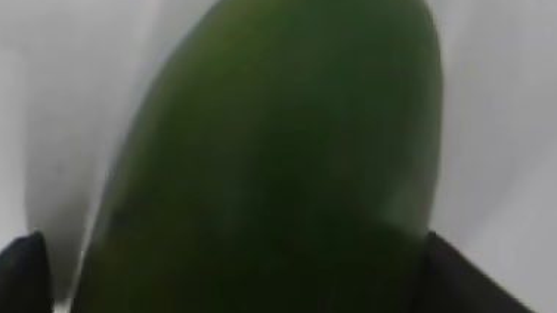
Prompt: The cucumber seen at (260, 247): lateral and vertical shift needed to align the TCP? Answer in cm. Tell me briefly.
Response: About 0.5 cm to the right and 2.0 cm up.

